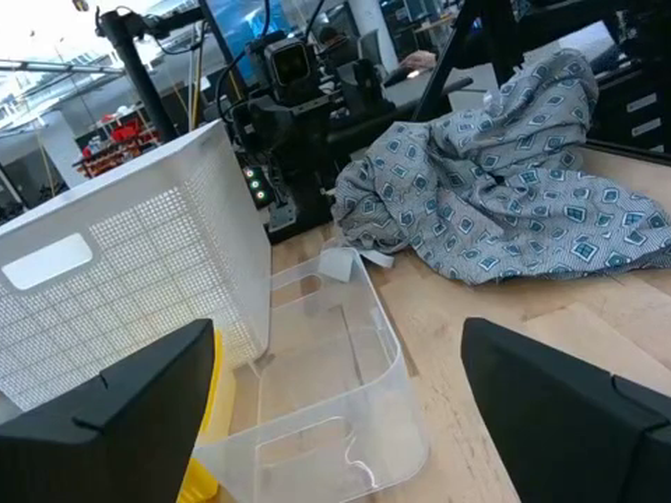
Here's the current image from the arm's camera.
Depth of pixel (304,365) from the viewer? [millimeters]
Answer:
Somewhere near 418 mm.
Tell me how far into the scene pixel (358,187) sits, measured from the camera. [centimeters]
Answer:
Depth: 54.7 cm.
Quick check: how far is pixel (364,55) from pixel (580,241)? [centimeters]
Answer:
It comes to 36.2 cm.
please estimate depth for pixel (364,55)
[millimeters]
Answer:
It's 600 mm away.
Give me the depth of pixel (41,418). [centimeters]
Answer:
It's 5.7 cm away.
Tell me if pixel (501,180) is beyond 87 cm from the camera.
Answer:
No.
